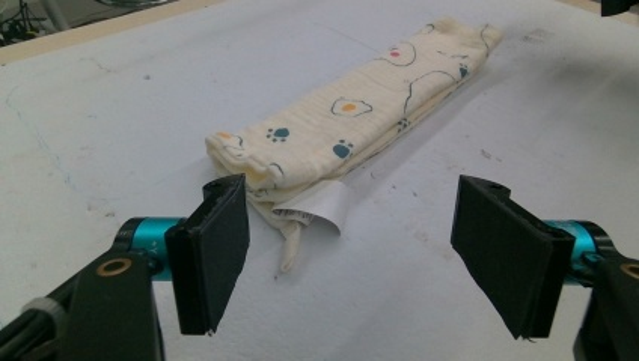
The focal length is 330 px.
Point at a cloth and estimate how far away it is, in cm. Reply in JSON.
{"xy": [296, 151], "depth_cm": 19.5}
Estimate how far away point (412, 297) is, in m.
0.171
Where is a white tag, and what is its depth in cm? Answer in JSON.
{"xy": [323, 200], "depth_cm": 18.7}
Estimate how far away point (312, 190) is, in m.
0.190
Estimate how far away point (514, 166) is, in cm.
24.0
